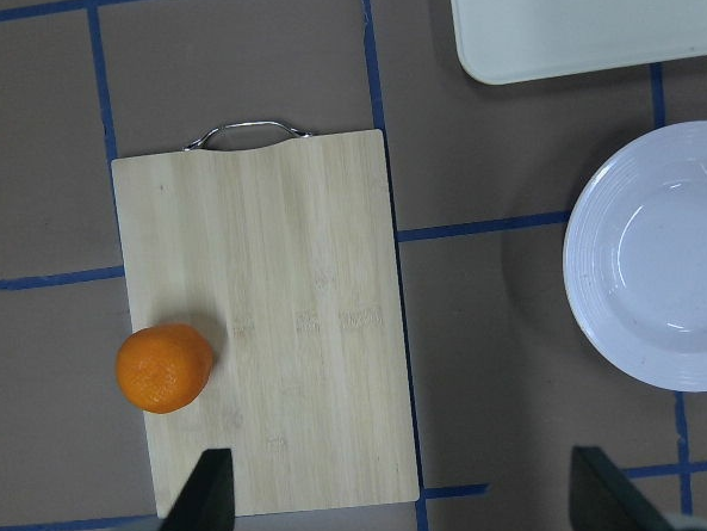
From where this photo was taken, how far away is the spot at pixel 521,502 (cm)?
51.0 centimeters.

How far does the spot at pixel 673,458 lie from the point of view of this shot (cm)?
50.2 centimeters.

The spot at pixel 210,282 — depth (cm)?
50.1 centimeters.

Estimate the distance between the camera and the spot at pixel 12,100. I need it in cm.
50.3 centimeters.

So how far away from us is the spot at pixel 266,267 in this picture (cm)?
49.7 centimeters.

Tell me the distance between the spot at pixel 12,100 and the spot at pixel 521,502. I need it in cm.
59.5 centimeters.

